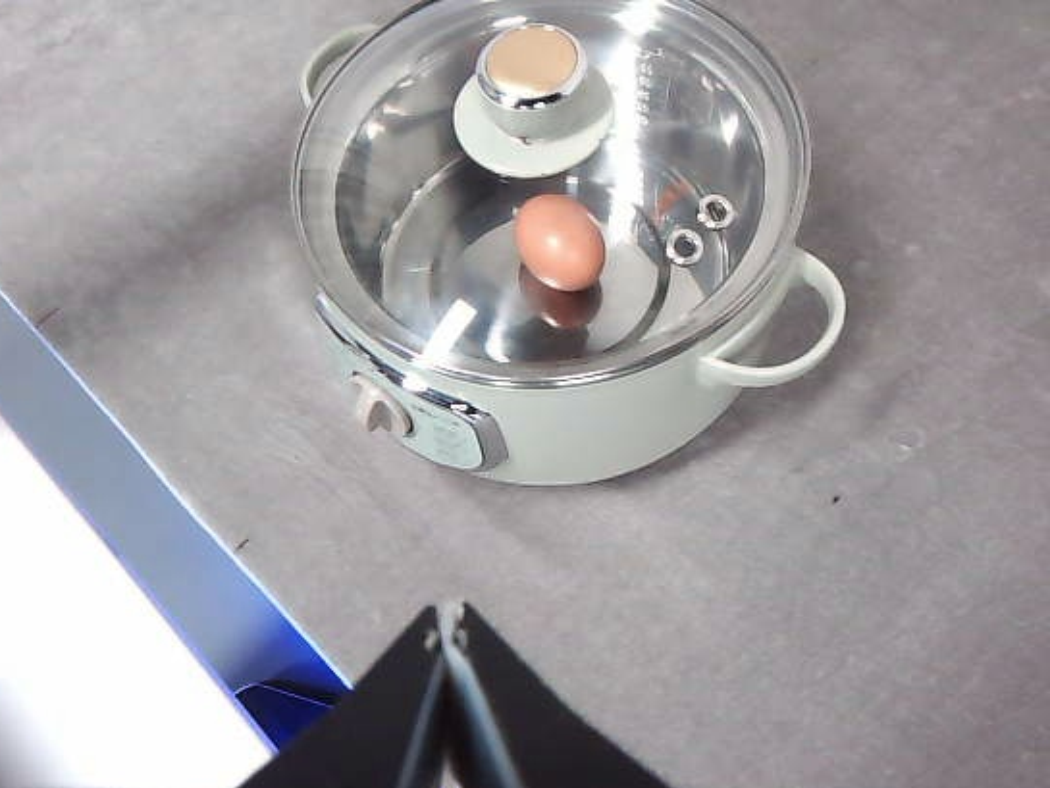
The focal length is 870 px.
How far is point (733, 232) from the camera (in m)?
0.43
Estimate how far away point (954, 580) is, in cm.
44.3
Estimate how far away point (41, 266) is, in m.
0.60
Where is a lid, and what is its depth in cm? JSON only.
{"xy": [397, 174], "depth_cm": 50.3}
